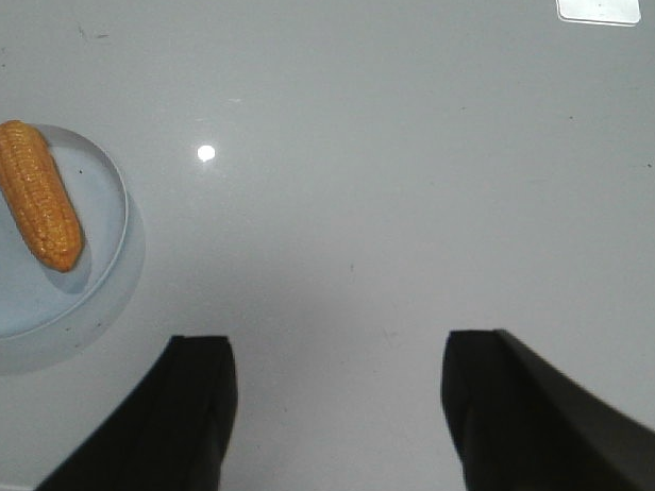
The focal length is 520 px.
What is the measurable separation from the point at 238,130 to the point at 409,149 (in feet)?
0.512

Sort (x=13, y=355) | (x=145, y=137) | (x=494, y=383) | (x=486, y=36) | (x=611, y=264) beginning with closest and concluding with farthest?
1. (x=494, y=383)
2. (x=13, y=355)
3. (x=611, y=264)
4. (x=145, y=137)
5. (x=486, y=36)

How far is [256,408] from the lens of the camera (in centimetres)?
38.9

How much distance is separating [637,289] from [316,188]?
0.274 m

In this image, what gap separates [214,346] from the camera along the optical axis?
10.5 centimetres

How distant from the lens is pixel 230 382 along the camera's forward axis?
0.353 feet

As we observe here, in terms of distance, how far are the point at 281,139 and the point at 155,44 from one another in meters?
0.163

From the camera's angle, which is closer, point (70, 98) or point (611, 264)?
point (611, 264)

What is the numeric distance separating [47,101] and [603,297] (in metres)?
0.510

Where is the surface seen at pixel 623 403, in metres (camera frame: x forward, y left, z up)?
(0.396, -0.220, -0.117)

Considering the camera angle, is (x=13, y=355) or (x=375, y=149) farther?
(x=375, y=149)

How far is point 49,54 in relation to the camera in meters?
0.498

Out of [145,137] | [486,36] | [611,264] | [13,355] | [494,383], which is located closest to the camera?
[494,383]

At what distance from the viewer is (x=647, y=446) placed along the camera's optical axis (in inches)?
2.88

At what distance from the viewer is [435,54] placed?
0.508 m

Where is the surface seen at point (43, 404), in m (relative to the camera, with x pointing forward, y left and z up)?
(0.387, 0.206, -0.115)

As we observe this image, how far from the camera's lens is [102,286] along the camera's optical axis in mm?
419

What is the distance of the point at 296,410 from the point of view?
388 millimetres

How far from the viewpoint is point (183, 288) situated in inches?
16.50

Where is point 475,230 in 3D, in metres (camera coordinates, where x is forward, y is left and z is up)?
(0.443, -0.125, 0.013)

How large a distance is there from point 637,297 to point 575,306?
52mm

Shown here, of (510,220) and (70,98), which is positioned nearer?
(510,220)

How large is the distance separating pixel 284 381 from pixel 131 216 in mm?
189
